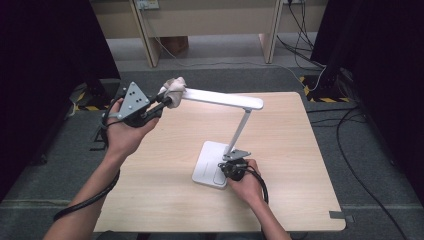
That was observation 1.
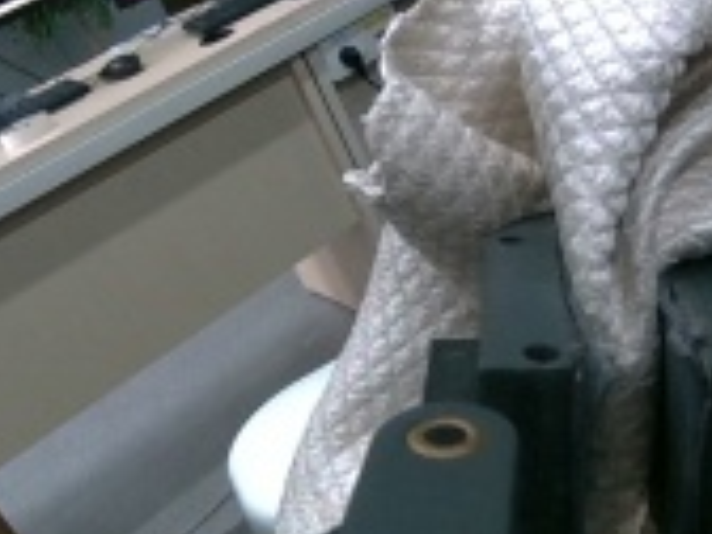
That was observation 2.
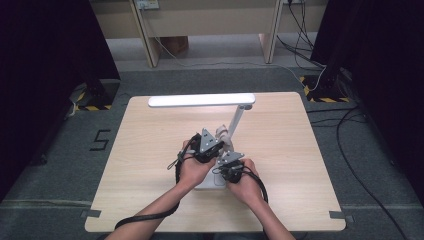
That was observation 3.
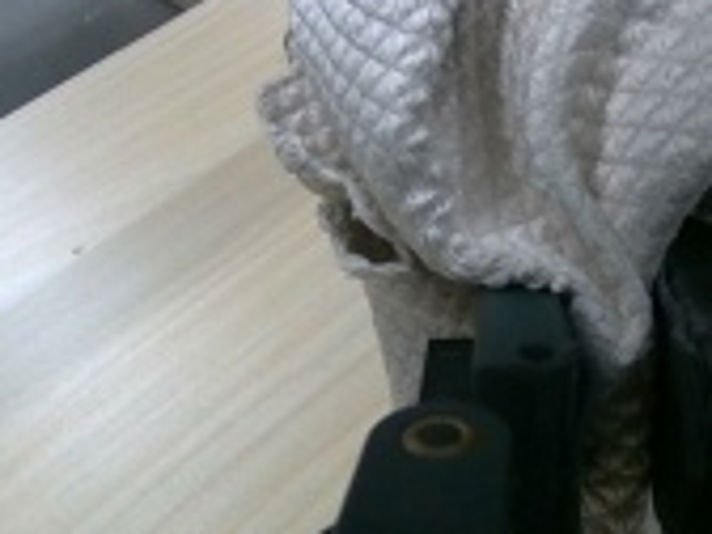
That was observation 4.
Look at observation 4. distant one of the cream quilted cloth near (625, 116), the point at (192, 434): The point at (192, 434)
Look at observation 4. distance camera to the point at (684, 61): 8.4 cm
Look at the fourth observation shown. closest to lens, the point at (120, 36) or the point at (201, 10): The point at (201, 10)
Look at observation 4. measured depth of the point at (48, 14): 203.9 cm
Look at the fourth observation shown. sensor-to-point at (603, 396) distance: 8.7 cm
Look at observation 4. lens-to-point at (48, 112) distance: 42.9 cm
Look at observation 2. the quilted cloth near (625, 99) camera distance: 9.3 cm
